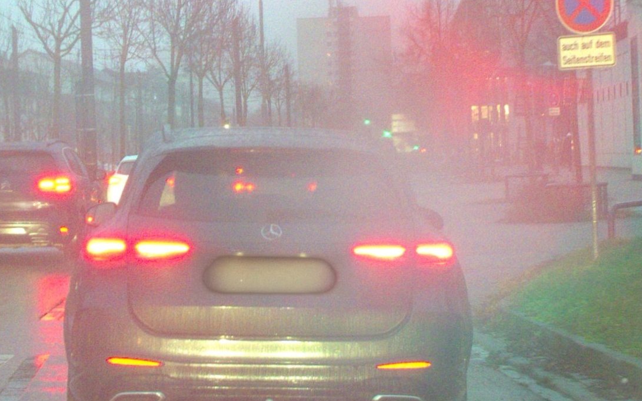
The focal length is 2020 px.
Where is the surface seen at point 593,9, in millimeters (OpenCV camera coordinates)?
(2631, -1838, 19485)

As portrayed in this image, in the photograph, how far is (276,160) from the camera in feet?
28.5

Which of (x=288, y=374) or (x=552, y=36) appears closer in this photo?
(x=288, y=374)

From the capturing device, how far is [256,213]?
8.40 metres

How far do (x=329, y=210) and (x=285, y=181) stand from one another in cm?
22

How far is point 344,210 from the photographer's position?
840cm

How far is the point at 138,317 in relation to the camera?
8.40 meters

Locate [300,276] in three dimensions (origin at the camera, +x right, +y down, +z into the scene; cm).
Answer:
(-8, 31, 837)

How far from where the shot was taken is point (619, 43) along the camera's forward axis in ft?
63.8

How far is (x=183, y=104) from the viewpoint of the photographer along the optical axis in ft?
27.4

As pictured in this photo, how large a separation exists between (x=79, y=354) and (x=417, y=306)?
1409 millimetres

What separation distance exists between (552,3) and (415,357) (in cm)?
1157

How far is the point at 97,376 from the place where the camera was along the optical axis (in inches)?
327

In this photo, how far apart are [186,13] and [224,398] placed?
5.23ft

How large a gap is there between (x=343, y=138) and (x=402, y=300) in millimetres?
717

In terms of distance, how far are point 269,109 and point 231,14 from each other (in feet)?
1.44

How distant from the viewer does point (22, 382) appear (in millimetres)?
8340

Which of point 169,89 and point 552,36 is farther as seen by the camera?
point 552,36

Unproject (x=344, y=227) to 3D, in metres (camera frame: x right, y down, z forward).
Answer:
(0.10, 0.11, 8.42)

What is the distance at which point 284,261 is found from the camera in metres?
8.39

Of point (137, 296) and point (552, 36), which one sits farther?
point (552, 36)
